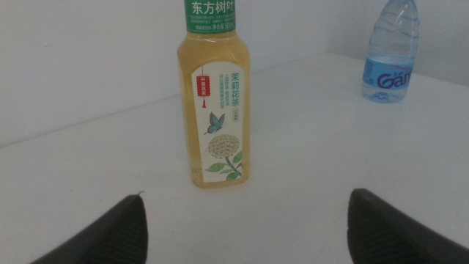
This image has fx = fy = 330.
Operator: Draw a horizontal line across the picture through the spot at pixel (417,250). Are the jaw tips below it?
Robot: no
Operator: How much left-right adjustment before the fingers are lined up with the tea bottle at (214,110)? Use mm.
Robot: left: 21 mm
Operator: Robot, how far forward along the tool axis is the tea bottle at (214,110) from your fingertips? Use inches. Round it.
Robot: approximately 7 in
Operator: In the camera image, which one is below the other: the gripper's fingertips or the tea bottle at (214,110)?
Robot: the gripper's fingertips
